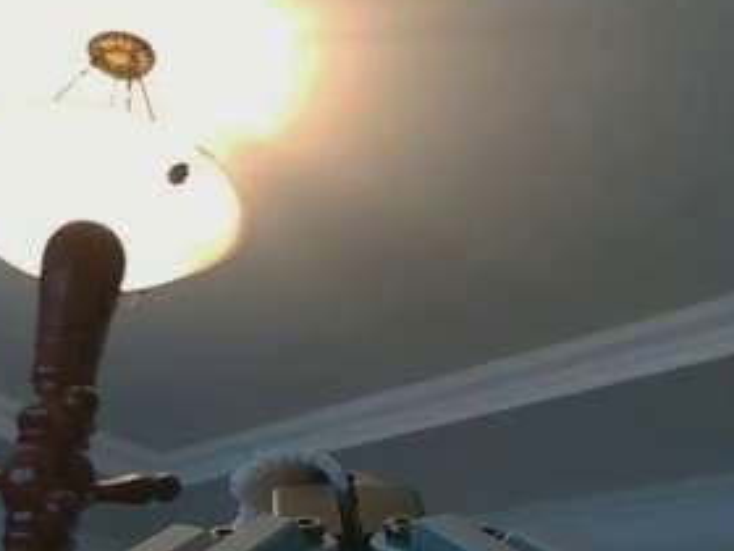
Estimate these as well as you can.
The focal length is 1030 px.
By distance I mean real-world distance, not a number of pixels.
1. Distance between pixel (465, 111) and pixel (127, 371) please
Approx. 5.9 feet
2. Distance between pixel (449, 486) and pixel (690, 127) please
Approx. 6.9 feet
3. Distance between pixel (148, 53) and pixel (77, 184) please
Approx. 1.4 feet
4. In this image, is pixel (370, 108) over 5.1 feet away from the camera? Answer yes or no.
Yes
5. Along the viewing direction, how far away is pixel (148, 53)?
Approx. 6.6 feet
